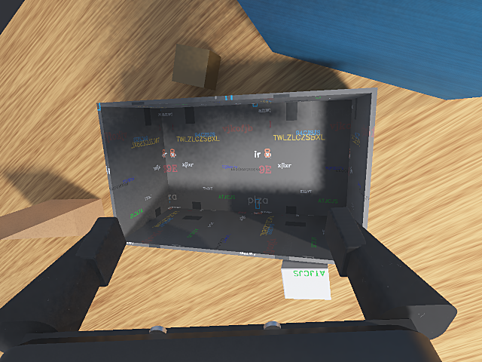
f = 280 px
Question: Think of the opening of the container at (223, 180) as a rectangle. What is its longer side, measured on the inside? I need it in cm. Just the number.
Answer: 18.8

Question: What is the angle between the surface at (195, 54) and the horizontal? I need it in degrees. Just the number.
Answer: 0

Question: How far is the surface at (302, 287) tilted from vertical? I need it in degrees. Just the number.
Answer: 90

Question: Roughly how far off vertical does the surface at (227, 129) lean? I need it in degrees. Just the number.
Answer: 90

